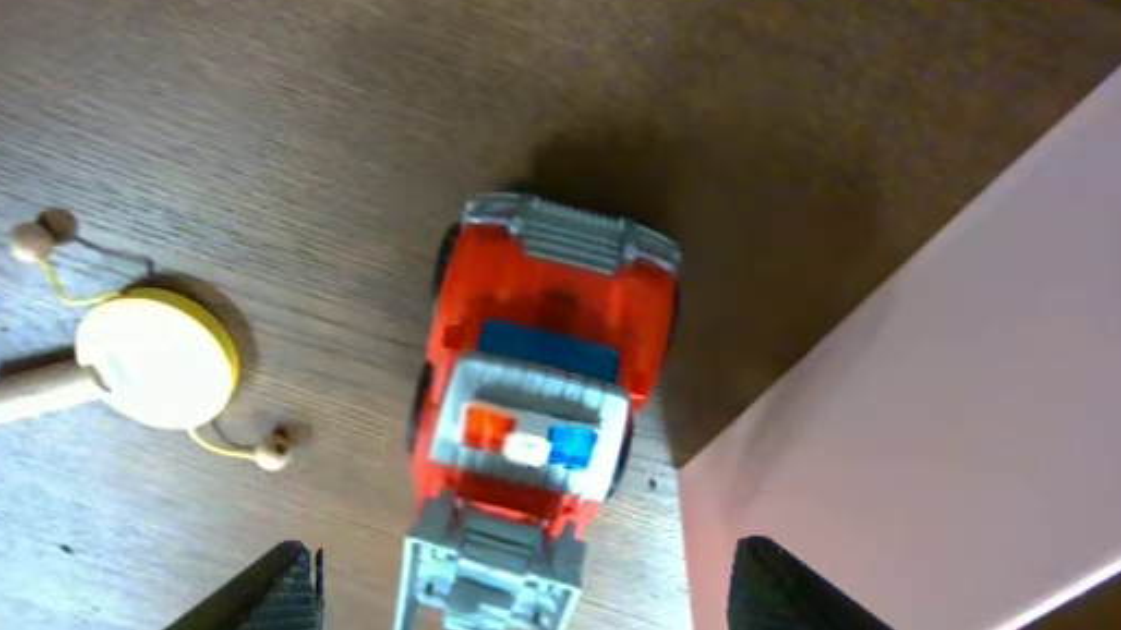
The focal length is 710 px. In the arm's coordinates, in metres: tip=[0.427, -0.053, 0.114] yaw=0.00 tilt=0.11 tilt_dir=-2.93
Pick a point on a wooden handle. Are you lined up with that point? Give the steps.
Wooden handle: at (55, 386)
Where the gripper would land: (560, 341)
Gap right in the image: about -0.169 m
Gap up in the image: about -0.052 m
Image right, in the arm's axes = (cos(yaw), sin(yaw)) = (cos(0.00), sin(0.00)) = (1.000, 0.000)
Image up, in the arm's axes = (-sin(yaw), cos(yaw)) = (0.000, 1.000)
Move = gap right * image right + gap up * image up = -0.169 * (1.000, 0.000) + (-0.052) * (0.000, 1.000) = (-0.169, -0.052) m
Target = tip + move = (0.427, -0.053) + (-0.169, -0.052) = (0.258, -0.105) m
Length of the move = sqrt((-0.169)^2 + (-0.052)^2) = 0.177 m
Lined up (within 0.02 m)? 0.177 >= 0.02, so no
